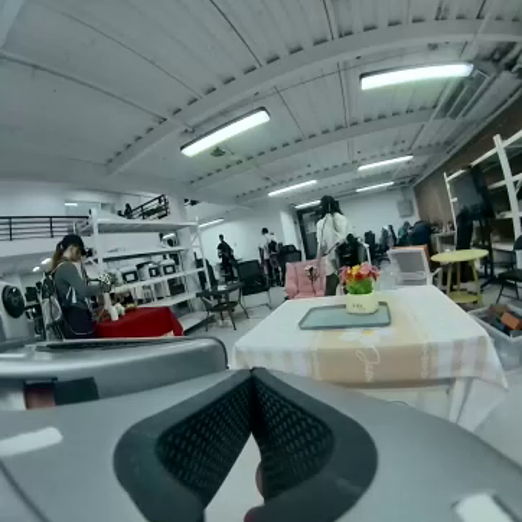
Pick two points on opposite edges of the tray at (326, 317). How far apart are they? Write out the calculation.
Physical span ≈ 34.3 cm
Edge pixels: (301, 319), (389, 314)
Span in the image = sqrt((389 - 301)^2 + (319 - 314)^2) = 88 px
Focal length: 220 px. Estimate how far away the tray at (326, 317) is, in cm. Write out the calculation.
Distance from the camera = focal length * physical span / span in the image = 220 * 34.3 / 88 = 85.7 cm
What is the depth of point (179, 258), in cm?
416.3
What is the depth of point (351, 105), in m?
2.55
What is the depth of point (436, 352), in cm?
46.3
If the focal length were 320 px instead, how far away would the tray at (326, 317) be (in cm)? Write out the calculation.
Distance from the camera = focal length * physical span / span in the image = 320 * 34.3 / 88 = 124.7 cm
